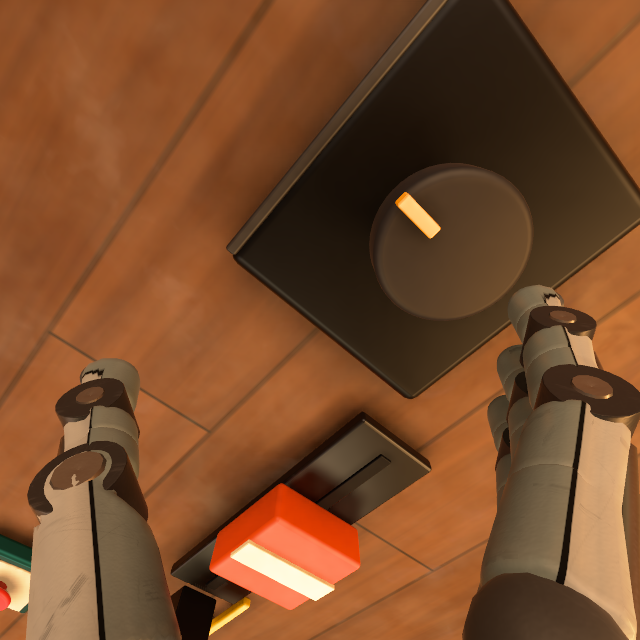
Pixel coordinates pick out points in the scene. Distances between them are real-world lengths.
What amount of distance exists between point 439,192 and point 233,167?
0.126 meters

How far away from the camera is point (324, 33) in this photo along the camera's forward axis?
19.4cm

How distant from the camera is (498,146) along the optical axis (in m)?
0.191

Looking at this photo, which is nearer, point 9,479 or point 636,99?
point 636,99

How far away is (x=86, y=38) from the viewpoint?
19.5cm

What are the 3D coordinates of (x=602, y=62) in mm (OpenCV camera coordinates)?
(146, -133, 198)

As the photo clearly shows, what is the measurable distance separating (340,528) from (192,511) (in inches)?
5.58

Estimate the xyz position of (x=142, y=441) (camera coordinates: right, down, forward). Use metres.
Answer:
(-0.148, 0.101, 0.320)

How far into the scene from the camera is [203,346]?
0.278 meters

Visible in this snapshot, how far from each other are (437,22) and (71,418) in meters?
0.206

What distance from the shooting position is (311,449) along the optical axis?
0.323 metres

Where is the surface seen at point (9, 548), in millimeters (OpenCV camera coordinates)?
(-294, 216, 364)

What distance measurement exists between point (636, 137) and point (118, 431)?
28.6cm

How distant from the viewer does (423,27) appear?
0.169 m

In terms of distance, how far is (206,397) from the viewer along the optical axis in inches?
11.77

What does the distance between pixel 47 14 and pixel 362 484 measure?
0.357 metres

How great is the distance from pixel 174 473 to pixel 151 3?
0.329m

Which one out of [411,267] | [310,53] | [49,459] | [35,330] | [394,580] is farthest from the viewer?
[394,580]

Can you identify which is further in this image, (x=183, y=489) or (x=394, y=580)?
(x=394, y=580)

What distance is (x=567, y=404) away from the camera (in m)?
0.062

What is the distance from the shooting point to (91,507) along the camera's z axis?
69mm

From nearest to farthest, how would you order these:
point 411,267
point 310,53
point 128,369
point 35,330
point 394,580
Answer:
point 128,369 → point 411,267 → point 310,53 → point 35,330 → point 394,580

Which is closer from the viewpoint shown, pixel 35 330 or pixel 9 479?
pixel 35 330
